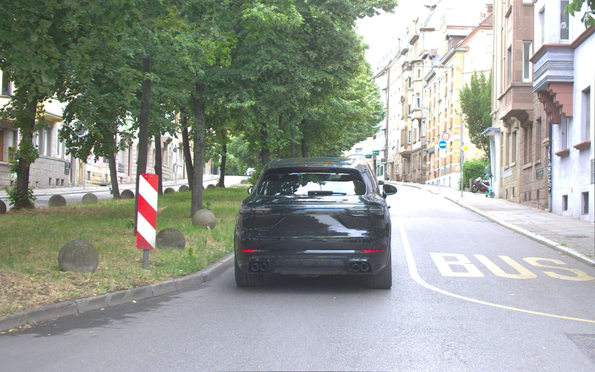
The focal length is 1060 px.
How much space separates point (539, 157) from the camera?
143 feet

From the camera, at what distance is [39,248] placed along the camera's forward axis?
15.2 meters

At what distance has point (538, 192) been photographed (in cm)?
4370

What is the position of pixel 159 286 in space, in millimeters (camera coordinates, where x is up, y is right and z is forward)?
(-1245, -1638, 12746)

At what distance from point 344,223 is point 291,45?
13445mm

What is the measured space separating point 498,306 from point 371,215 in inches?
70.3

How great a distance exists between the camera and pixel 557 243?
72.1ft

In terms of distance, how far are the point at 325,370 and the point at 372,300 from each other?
4.39 metres

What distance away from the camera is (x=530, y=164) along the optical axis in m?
46.5

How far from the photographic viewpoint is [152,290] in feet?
41.0

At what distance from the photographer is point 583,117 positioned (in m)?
33.5

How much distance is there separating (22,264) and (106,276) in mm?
1074

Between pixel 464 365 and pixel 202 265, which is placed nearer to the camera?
pixel 464 365

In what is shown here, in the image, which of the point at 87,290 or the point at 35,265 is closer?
the point at 87,290

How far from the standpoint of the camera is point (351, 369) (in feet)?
26.7

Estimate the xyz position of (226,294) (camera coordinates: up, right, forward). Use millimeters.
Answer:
(-1375, -857, 13101)

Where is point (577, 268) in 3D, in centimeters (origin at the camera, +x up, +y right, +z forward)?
(-138, 457, 1717)

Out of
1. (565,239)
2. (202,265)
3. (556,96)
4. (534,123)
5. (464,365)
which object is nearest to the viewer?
(464,365)

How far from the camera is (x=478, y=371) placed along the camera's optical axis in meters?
8.34

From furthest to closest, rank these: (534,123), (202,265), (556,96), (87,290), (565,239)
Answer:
1. (534,123)
2. (556,96)
3. (565,239)
4. (202,265)
5. (87,290)

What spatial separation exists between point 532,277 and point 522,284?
0.88m

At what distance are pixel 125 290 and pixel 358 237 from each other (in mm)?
2731

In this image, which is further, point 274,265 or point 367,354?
point 274,265
